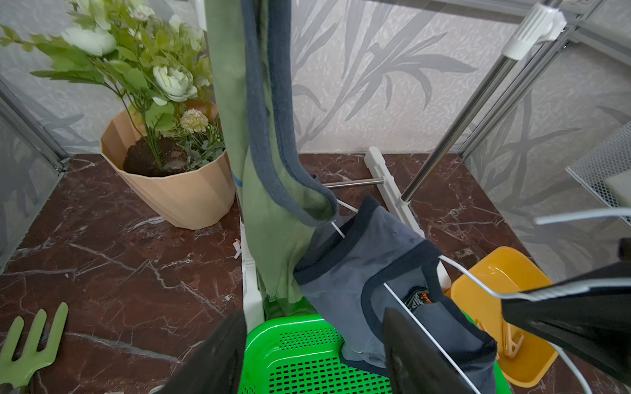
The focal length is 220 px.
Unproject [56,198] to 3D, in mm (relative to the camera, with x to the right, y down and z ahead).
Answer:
(-544, 4, 465)

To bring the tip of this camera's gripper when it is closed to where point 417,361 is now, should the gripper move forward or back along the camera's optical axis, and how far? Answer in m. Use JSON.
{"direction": "back", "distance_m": 0.029}

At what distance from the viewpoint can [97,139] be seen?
54.2 cm

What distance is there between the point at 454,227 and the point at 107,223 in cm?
80.4

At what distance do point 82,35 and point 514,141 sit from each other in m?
0.959

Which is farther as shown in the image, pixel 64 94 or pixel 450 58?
pixel 450 58

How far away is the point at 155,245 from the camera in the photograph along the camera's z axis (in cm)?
44.0

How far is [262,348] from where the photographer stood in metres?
0.316

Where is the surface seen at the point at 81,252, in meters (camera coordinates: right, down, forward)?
(-0.434, 0.099, 0.412)

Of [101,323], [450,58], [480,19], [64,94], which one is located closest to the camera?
[101,323]

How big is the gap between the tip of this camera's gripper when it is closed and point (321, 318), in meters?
0.247

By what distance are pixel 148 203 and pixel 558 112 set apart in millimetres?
949

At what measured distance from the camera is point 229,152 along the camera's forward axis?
0.537ft

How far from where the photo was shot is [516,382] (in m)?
0.338

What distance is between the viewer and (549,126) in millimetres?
577

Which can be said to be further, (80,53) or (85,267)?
(85,267)

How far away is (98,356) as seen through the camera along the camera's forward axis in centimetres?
33.3

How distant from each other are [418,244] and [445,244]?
411mm

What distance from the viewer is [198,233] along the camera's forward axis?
467 mm

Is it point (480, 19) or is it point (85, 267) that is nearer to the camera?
point (85, 267)

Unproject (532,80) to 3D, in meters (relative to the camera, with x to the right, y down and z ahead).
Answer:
(0.593, -0.294, 0.598)

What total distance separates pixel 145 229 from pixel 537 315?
0.590 metres

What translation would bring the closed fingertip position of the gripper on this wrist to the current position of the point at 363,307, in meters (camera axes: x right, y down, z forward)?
(0.055, 0.066, 0.151)

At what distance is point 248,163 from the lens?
0.522 feet

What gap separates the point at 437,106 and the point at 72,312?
3.022 feet

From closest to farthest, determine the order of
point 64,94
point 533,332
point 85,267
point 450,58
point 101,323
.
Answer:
point 533,332 → point 101,323 → point 85,267 → point 64,94 → point 450,58

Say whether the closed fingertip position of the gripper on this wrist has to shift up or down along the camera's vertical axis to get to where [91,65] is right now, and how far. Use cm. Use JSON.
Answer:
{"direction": "up", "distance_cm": 20.4}
